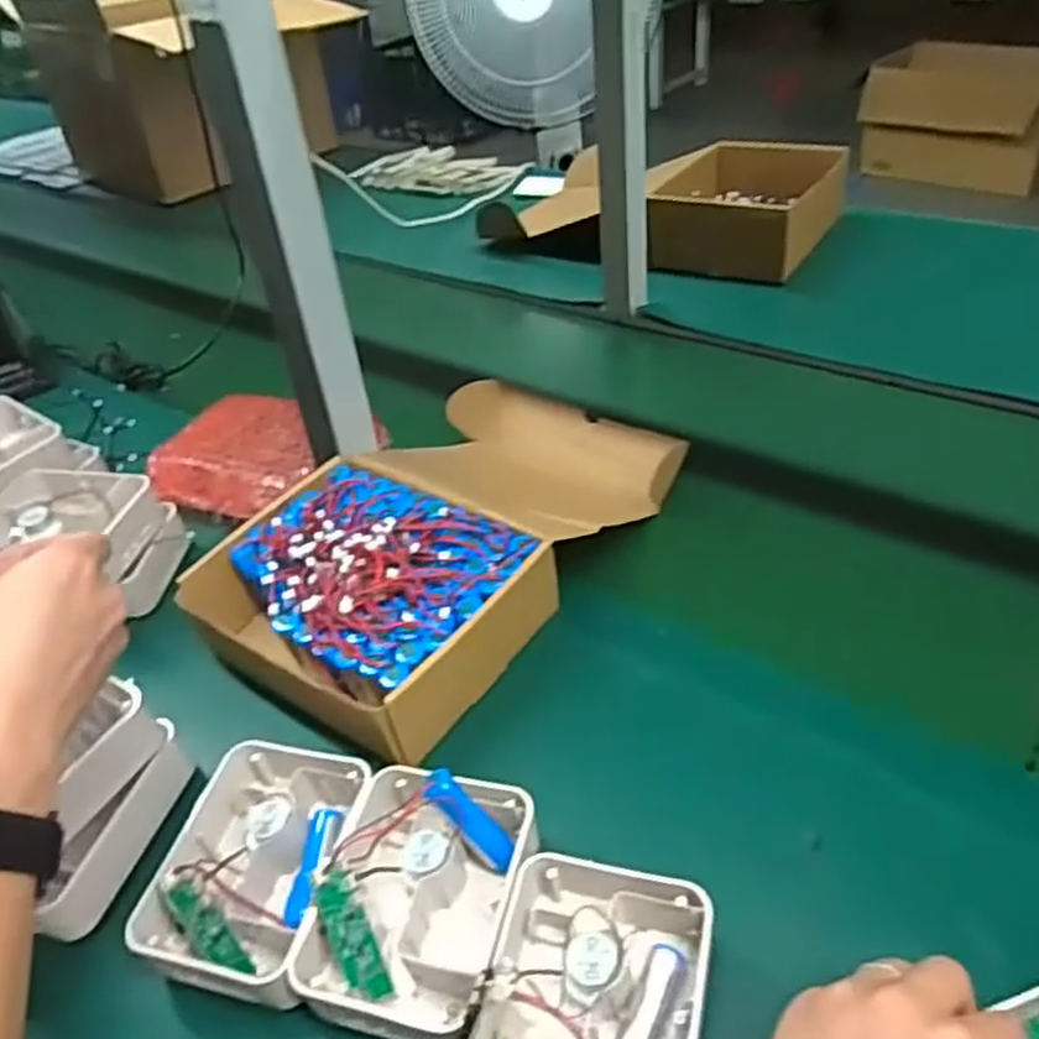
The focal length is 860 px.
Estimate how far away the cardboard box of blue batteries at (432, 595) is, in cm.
68.9
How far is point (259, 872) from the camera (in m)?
0.473
